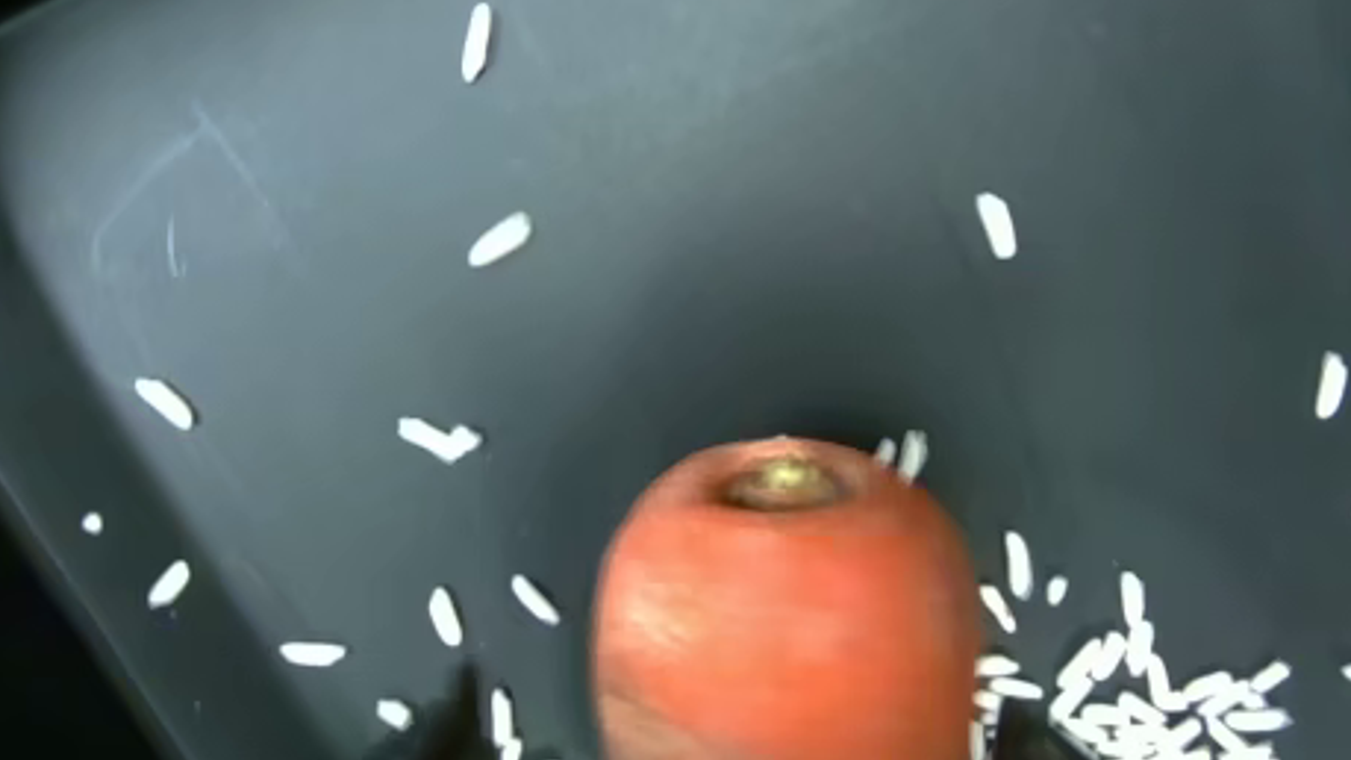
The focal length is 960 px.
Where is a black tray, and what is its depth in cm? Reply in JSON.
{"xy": [181, 195], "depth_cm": 10.0}
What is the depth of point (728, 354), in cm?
10.6
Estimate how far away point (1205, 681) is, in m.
0.118
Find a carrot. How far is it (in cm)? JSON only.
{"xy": [787, 617], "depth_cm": 8.0}
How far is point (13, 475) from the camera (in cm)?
10.6
